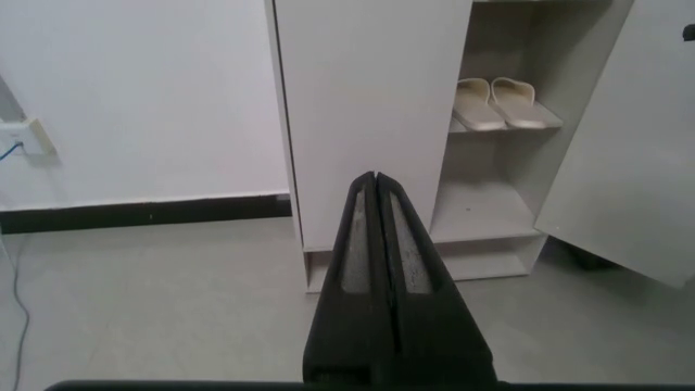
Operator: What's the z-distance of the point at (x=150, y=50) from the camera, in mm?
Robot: I'd say 653 millimeters.
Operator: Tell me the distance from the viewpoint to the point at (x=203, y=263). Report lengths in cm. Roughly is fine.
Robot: The camera is 80 centimeters from the point at (x=203, y=263).
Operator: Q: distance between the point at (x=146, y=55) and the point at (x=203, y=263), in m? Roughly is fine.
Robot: Roughly 0.44 meters.
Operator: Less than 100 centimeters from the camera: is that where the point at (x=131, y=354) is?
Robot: Yes.
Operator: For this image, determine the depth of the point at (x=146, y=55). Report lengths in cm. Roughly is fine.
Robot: Looks like 66 centimeters.
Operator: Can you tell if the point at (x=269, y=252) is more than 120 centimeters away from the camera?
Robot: No.
